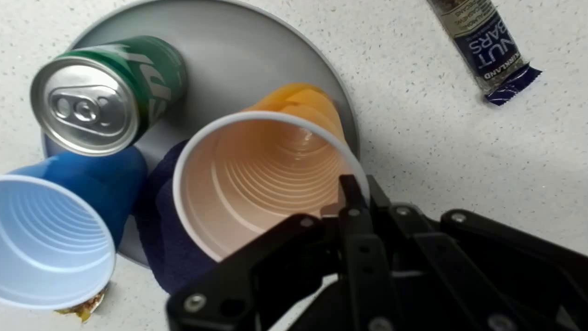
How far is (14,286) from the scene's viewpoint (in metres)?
0.210

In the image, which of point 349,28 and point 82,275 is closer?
point 82,275

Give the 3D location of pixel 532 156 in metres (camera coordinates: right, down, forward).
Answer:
(0.231, -0.009, 0.327)

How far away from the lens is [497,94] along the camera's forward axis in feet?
0.928

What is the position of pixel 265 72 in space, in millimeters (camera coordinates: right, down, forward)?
(-24, -77, 281)

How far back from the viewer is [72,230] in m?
0.233

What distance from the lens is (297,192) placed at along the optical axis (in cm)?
20.8

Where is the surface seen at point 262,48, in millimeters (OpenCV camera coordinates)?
(-25, -94, 273)

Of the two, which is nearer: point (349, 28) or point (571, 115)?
point (349, 28)

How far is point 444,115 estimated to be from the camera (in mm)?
306

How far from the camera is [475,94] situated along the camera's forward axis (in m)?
0.300

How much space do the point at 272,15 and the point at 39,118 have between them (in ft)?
0.559

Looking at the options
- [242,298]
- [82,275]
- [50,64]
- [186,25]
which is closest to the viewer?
[242,298]

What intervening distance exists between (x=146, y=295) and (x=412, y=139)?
1.057 feet

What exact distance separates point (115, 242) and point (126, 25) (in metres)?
0.165

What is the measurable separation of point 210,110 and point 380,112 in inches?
5.84

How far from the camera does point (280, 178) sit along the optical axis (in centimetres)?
21.6

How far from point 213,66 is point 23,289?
198 millimetres

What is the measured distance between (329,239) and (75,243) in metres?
0.195

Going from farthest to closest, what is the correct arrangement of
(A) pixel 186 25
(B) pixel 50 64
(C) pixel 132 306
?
1. (C) pixel 132 306
2. (A) pixel 186 25
3. (B) pixel 50 64

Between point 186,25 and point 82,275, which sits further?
point 186,25

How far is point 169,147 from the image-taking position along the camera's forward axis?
0.303 m

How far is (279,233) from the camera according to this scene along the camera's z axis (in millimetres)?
115
